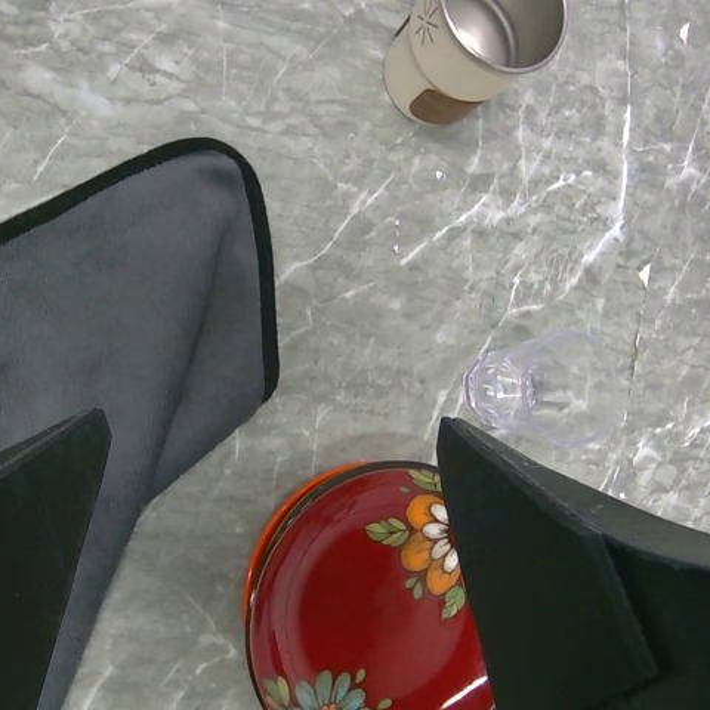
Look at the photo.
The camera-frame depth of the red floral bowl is 310 millimetres.
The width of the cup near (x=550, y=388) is 73 millimetres.
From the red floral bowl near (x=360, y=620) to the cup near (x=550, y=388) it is 203 millimetres.
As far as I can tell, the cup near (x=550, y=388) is 394 millimetres from the camera.
